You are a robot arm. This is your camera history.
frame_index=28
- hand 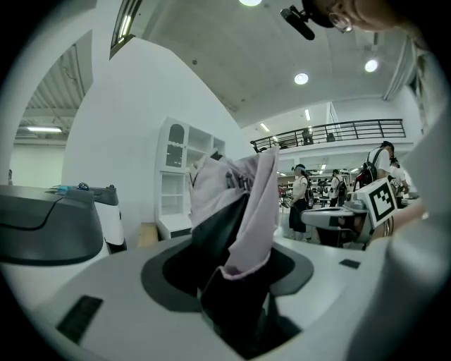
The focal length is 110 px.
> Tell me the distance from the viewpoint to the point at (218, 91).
3.72 metres
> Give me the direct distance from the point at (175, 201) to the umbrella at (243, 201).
1.43 metres
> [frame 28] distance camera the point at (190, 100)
1.46 metres
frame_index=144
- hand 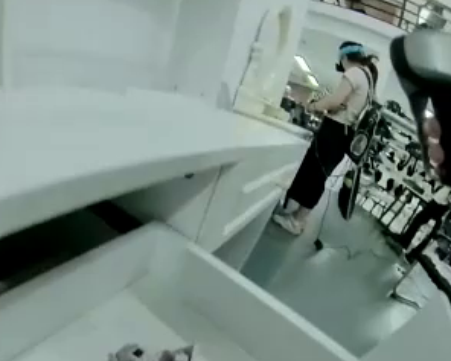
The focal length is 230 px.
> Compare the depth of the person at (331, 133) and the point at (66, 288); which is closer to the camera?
the point at (66, 288)
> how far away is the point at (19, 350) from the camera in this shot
0.13 metres
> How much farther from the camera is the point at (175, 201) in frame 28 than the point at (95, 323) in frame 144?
1.10 metres
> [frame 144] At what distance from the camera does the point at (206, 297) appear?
0.29 metres
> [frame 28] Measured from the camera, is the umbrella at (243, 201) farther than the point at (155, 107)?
no
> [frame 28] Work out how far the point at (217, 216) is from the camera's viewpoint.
0.08 metres
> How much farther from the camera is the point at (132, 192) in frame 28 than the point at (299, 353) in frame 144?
0.72 metres
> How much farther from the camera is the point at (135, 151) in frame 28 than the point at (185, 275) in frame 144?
0.67 metres
